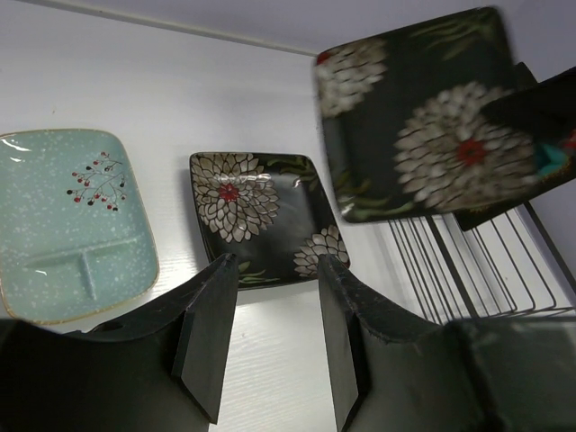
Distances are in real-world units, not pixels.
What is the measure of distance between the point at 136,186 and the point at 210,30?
1.273ft

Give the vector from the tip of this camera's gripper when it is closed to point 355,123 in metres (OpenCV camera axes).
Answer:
(0.073, -0.118, 0.219)

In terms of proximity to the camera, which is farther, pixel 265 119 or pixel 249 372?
pixel 265 119

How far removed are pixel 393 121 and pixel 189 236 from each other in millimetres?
263

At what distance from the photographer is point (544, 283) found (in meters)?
0.687

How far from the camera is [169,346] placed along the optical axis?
0.068 m

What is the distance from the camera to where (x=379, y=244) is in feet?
1.790

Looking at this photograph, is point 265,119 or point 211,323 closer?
point 211,323

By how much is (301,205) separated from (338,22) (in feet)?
1.465

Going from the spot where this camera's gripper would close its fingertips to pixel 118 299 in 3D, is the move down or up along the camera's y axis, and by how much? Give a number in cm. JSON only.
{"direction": "down", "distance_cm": 6.0}

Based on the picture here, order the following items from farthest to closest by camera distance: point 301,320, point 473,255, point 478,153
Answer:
point 473,255 > point 301,320 > point 478,153

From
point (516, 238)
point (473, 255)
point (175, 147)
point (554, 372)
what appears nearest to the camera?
point (554, 372)

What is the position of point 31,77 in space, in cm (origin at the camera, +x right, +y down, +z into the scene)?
(-32.0, -17.7, 43.1)

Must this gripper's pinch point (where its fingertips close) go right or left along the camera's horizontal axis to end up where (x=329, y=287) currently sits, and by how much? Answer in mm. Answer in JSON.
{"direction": "right", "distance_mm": 18}

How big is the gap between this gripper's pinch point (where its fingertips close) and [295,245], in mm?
315

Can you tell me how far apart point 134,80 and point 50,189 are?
21.2cm

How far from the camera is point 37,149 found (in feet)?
1.237

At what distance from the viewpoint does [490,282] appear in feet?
2.028

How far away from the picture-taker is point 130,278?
0.358 metres

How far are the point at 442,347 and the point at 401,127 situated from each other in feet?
1.164

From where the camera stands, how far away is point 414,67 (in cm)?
35.6

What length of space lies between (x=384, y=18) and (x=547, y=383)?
84.2 cm

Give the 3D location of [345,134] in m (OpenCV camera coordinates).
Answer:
(0.057, -0.091, 0.369)

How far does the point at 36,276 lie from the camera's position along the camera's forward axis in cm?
32.8

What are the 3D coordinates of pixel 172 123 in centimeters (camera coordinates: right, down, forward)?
(-16.4, -13.6, 48.8)

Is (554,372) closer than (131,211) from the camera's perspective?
Yes

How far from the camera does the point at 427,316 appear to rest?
1.694 ft
